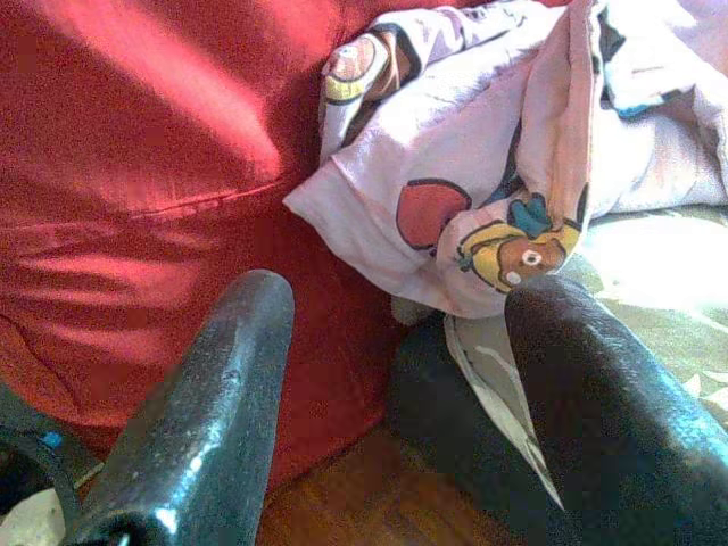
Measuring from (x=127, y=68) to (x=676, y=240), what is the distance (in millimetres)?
358

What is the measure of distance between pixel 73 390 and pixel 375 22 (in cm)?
36.3

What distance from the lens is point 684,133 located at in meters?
0.33

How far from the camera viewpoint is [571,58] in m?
0.29

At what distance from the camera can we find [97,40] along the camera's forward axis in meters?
0.19

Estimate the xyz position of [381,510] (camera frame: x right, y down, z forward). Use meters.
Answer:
(0.022, 0.318, 0.604)

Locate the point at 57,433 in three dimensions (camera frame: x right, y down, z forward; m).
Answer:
(-0.269, 0.144, 0.399)

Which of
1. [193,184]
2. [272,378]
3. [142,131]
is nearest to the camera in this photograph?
[272,378]

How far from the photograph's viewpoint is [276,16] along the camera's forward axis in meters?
0.25

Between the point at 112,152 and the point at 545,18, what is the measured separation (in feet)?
1.17

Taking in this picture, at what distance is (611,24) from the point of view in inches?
11.28

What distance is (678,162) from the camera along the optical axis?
1.086 feet

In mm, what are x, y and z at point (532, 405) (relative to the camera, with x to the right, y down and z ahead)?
(34, 27, 92)

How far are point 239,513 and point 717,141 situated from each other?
38.9cm

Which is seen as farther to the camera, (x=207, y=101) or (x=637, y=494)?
(x=207, y=101)

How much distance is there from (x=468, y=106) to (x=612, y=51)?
9.7 cm

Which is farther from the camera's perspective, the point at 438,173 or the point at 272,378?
the point at 438,173

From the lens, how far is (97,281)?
301 millimetres

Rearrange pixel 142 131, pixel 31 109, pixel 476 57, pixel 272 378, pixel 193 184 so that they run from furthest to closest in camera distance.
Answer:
1. pixel 476 57
2. pixel 193 184
3. pixel 142 131
4. pixel 31 109
5. pixel 272 378

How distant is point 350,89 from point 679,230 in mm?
257

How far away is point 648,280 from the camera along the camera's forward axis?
12.31 inches

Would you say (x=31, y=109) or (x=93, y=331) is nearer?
(x=31, y=109)

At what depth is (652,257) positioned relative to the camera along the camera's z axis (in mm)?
320
